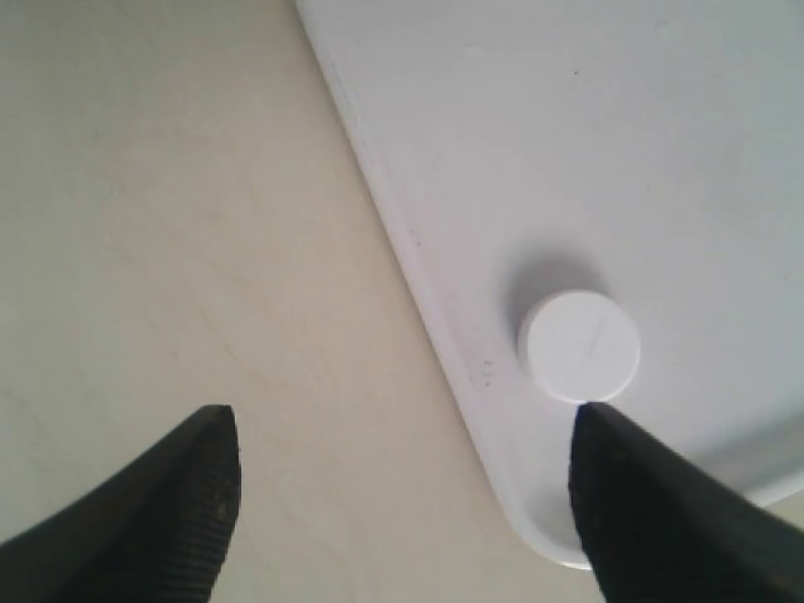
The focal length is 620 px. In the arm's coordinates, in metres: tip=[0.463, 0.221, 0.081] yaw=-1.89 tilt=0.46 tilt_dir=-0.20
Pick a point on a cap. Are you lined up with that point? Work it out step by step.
Cap: at (579, 348)
Where the gripper would land: (415, 399)
Error right in the image ≈ 0.054 m
Error up in the image ≈ 0.020 m
Image right, in the arm's axes = (cos(yaw), sin(yaw)) = (cos(-1.89), sin(-1.89)) = (-0.314, -0.949)
Image up, in the arm's axes = (-sin(yaw), cos(yaw)) = (0.949, -0.314)
Move = error right × image right + error up × image up = 0.054 × (-0.314, -0.949) + 0.020 × (0.949, -0.314) = (0.002, -0.058) m
Goal = tip + move = (0.463, 0.221) + (0.002, -0.058) = (0.465, 0.163) m
Distance to move = √(0.002² + (-0.058)²) = 0.058 m
Lined up (within 0.02 m)? 0.058 ≥ 0.02, so no
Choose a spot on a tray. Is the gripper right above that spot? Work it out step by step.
Tray: at (652, 137)
Where the gripper would land: (415, 399)
Error right in the image ≈ 0.086 m
Error up in the image ≈ 0.098 m
Image right, in the arm's axes = (cos(yaw), sin(yaw)) = (cos(-1.89), sin(-1.89)) = (-0.314, -0.949)
Image up, in the arm's axes = (-sin(yaw), cos(yaw)) = (0.949, -0.314)
Move = error right × image right + error up × image up = 0.086 × (-0.314, -0.949) + 0.098 × (0.949, -0.314) = (0.066, -0.112) m
Goal = tip + move = (0.463, 0.221) + (0.066, -0.112) = (0.529, 0.109) m
Distance to move = √(0.066² + (-0.112)²) = 0.130 m
Lined up (within 0.02 m)? 0.130 ≥ 0.02, so no
